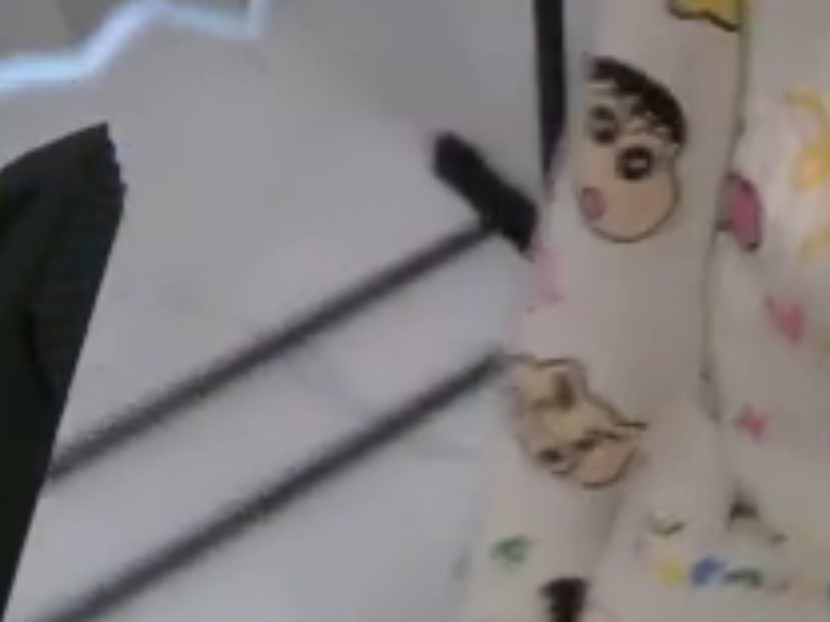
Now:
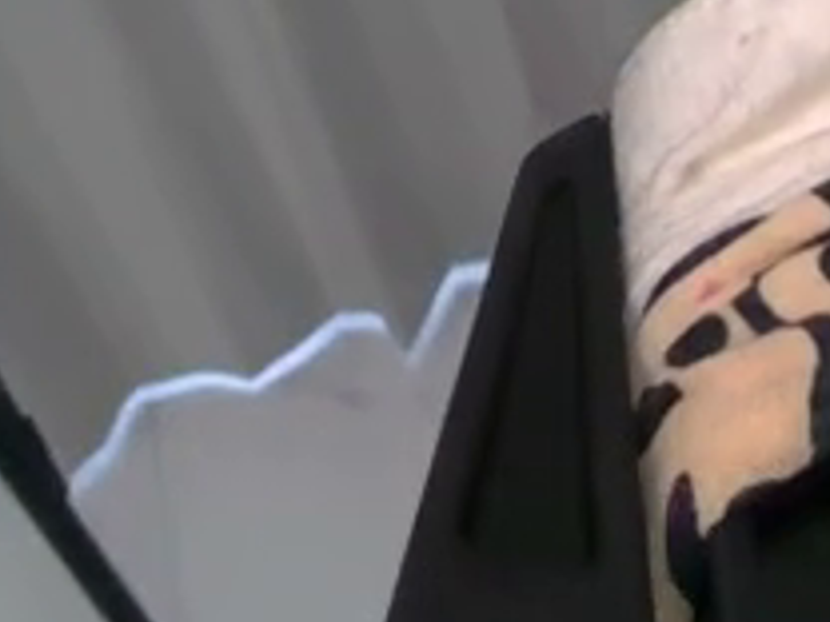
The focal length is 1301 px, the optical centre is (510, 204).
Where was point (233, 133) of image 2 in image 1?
out of view
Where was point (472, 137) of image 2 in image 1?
out of view
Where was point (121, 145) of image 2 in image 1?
out of view
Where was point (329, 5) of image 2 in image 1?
out of view
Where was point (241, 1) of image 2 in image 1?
out of view
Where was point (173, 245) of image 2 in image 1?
out of view
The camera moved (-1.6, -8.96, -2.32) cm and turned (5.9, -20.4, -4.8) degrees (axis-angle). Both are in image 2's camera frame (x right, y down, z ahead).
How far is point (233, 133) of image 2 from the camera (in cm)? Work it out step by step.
In image 1: out of view, so can't triangulate
Depth ≈ 136.7 cm
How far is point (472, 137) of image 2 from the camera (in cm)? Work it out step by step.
In image 1: out of view, so can't triangulate
Depth ≈ 146.5 cm
